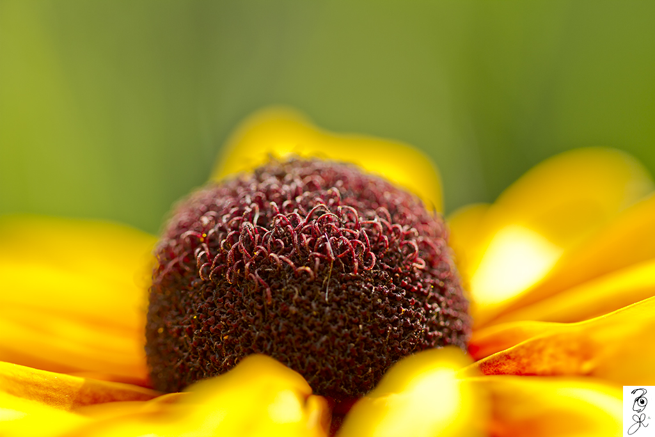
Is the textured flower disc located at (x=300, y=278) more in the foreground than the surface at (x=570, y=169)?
Yes.
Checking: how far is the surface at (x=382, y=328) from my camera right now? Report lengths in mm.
49 millimetres.
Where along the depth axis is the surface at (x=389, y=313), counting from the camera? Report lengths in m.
0.049 metres.
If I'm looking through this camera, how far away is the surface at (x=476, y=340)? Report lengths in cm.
5.4 centimetres.
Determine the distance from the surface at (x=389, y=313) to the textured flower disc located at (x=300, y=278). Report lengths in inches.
0.2 inches.
